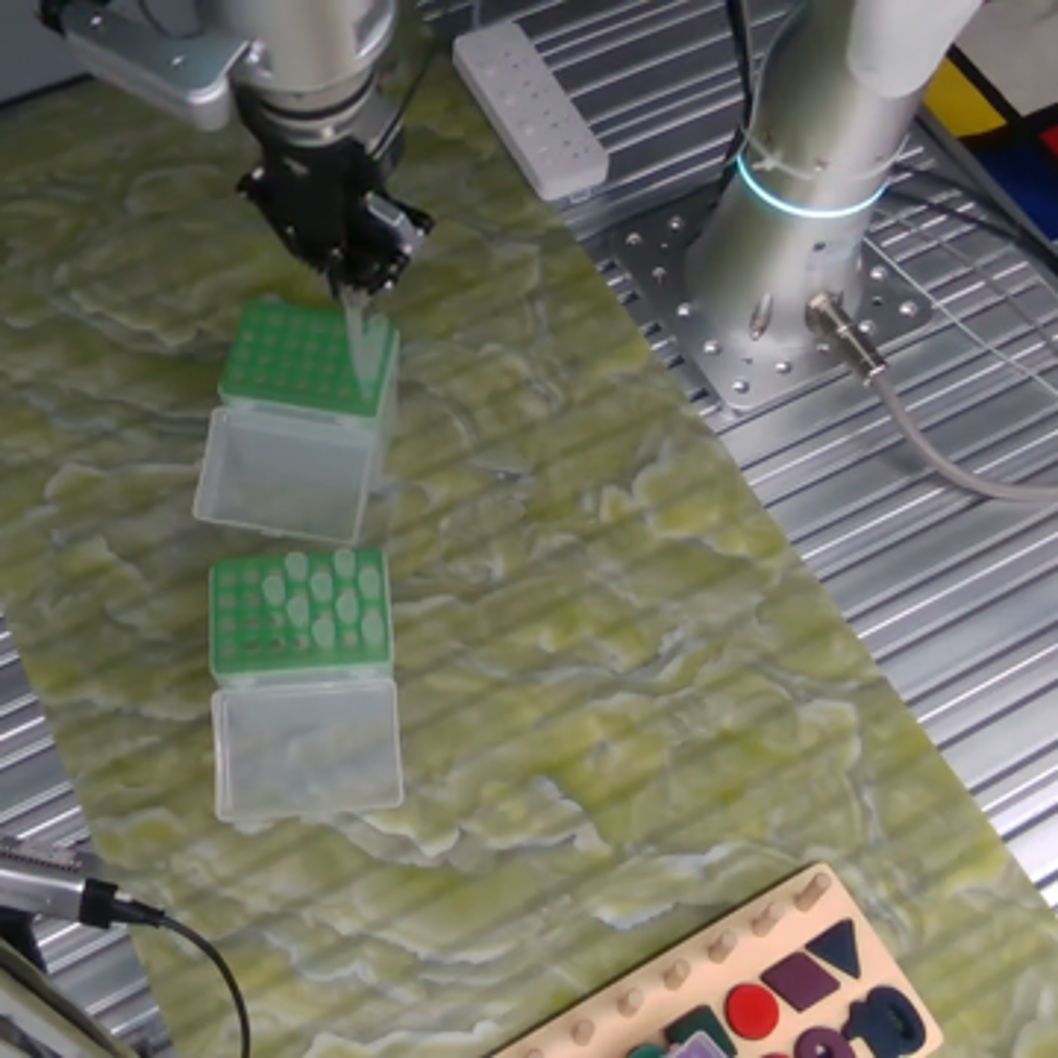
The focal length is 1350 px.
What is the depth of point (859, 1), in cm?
88.6
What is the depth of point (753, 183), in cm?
108.8
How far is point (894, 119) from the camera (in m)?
0.997
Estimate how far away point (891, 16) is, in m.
0.885
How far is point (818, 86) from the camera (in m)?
0.974
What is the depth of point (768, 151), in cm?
105.0
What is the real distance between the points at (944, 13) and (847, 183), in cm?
16.2
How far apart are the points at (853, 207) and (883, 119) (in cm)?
9.9
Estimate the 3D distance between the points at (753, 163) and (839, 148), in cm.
8.0
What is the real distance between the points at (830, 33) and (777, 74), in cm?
7.4
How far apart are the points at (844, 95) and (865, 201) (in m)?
0.131
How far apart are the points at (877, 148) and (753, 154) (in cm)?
9.6
